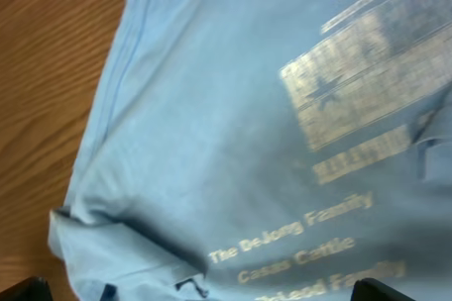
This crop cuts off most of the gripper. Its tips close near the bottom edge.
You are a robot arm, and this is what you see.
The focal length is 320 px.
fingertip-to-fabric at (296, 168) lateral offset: 57 mm to the right
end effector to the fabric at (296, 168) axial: 104 mm
